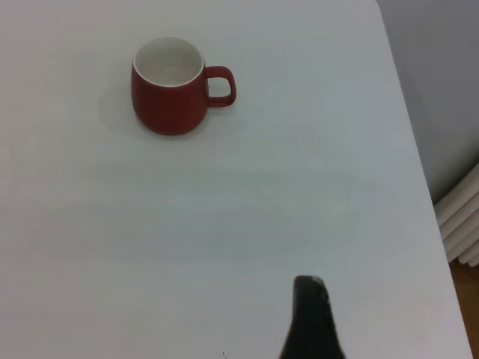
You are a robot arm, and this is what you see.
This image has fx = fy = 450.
When the white radiator is pulled away from the red cup, which side of the white radiator goes first, right or left? -> Right
A pointer held at the red cup should indicate the white radiator. Which way in the image does it aim horizontally, left or right? -> Right
Pulled directly away from the camera, would the red cup lead the way ahead of the white radiator? -> No
Pushing a blind up over this picture from the bottom, which disappears first: the red cup or the white radiator? -> The white radiator
Sorting items by how far they are from the camera, farthest first, does the red cup come after the white radiator? -> Yes
